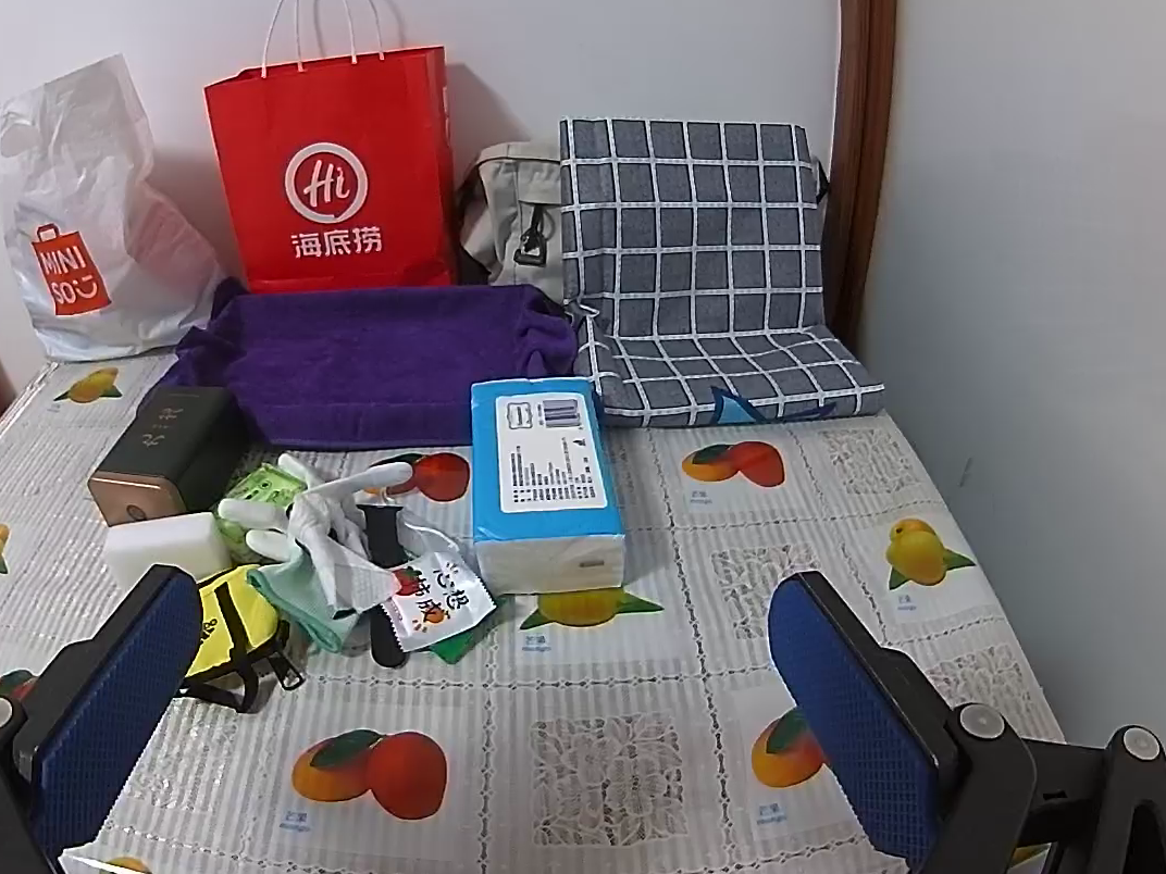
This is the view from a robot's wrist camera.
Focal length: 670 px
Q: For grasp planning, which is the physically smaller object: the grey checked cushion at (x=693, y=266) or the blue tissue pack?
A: The blue tissue pack.
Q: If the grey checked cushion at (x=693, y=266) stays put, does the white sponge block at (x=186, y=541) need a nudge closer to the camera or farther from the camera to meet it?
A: Farther.
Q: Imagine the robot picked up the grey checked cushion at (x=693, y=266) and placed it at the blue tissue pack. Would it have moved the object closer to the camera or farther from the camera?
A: Closer.
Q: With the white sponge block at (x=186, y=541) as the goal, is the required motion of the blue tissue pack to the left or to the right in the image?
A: Left.
